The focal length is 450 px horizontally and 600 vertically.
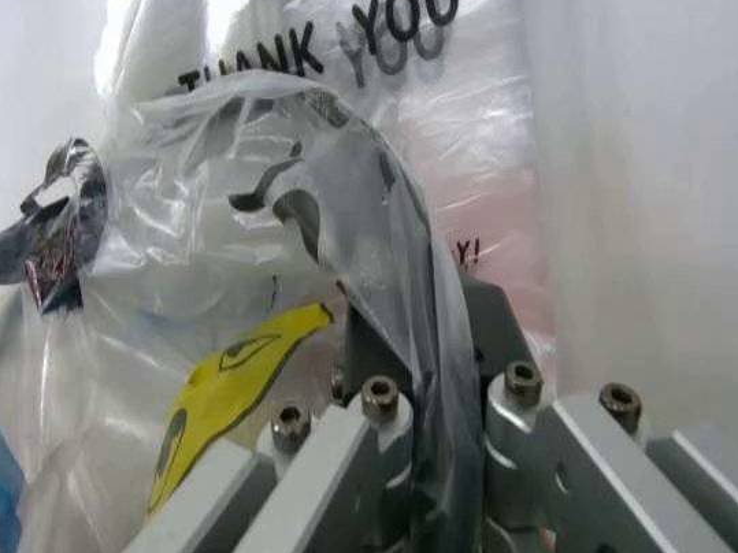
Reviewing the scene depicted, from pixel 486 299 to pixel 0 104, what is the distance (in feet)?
2.04

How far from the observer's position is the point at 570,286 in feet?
1.17

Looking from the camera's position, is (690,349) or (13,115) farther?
(13,115)

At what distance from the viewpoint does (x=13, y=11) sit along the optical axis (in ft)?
1.52

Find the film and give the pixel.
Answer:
[207, 288]

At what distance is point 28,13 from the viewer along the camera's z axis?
458mm

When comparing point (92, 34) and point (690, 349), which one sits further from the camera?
point (92, 34)

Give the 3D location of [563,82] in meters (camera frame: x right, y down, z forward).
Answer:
(0.141, -0.105, 0.320)

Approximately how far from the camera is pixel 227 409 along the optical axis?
12.0cm

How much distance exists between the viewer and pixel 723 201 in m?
0.31

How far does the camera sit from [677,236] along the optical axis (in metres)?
0.32

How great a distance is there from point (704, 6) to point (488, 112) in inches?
5.60

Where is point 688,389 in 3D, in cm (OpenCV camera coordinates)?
(25.5, 6.7, 35.2)

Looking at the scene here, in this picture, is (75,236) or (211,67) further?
(211,67)

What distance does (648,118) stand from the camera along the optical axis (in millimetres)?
310

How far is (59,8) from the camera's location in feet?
1.46

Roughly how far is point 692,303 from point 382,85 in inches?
10.41

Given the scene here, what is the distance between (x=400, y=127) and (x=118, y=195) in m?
0.22
